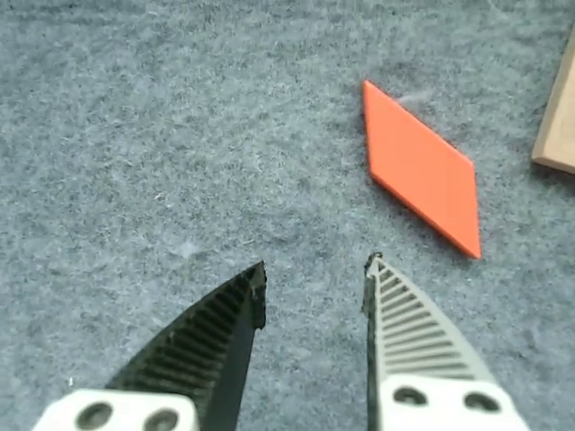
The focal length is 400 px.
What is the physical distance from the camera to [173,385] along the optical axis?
0.081 m

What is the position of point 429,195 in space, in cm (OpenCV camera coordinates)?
(5.0, -0.8, 14.4)

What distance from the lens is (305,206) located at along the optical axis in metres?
0.155

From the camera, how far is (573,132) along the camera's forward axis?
139mm

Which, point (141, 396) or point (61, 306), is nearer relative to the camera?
point (141, 396)

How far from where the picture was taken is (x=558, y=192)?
14.7 centimetres

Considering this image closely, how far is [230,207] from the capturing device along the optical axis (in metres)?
0.159

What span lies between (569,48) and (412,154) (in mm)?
67

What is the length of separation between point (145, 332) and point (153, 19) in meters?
0.127

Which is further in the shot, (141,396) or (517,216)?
(517,216)

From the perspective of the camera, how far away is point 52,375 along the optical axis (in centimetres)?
16.8

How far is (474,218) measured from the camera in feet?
0.465

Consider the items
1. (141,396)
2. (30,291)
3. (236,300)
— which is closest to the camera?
(141,396)

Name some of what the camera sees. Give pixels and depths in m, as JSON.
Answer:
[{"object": "orange parallelogram", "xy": [421, 170], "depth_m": 0.144}]

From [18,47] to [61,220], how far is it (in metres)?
0.078

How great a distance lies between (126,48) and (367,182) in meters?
0.112

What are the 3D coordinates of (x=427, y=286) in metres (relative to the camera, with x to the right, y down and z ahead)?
(0.052, 0.026, 0.151)

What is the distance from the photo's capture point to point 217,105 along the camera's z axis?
0.162m
